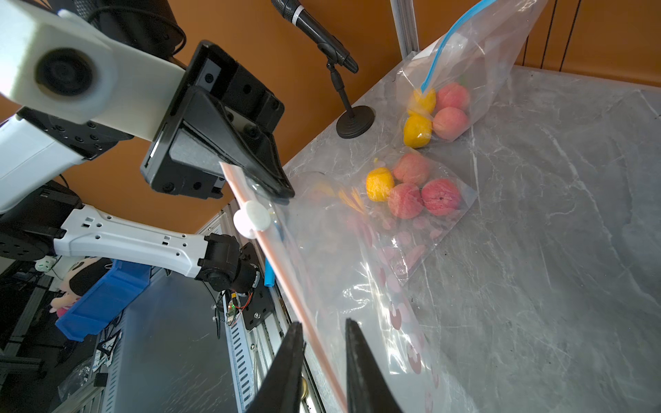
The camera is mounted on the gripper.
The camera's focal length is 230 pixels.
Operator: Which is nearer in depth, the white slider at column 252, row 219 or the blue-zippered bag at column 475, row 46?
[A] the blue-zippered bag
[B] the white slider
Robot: [B] the white slider
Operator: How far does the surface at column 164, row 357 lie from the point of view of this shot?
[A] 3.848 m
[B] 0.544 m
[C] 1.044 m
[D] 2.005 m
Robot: [B] 0.544 m
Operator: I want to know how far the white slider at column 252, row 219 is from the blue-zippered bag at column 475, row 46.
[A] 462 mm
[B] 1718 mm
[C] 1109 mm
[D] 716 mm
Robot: [A] 462 mm
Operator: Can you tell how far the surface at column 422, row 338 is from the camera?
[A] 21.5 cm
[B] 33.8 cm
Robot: [B] 33.8 cm
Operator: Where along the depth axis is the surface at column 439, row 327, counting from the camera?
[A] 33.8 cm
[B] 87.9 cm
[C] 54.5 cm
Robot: [A] 33.8 cm
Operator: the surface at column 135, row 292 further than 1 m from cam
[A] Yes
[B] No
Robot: [B] No
